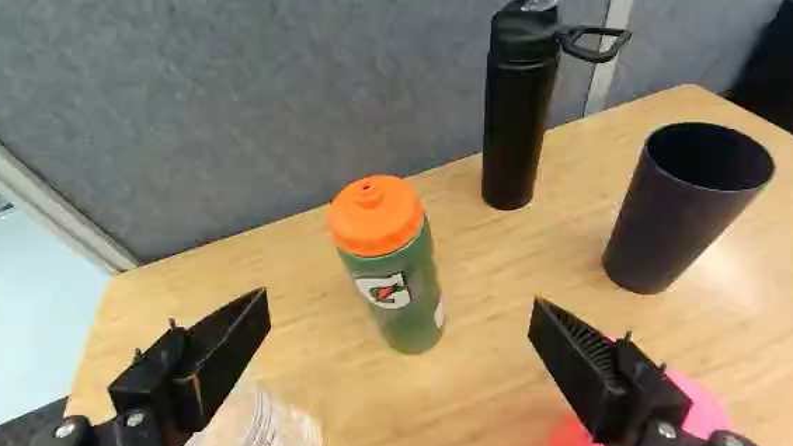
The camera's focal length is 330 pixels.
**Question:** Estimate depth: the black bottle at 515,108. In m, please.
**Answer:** 0.360 meters or so.

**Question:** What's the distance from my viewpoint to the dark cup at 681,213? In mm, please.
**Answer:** About 266 millimeters from the camera.

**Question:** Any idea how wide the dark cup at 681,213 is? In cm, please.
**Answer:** 9.3 centimeters, roughly.

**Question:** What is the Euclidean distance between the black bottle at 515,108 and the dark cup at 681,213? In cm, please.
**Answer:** Close to 18.1 centimeters.

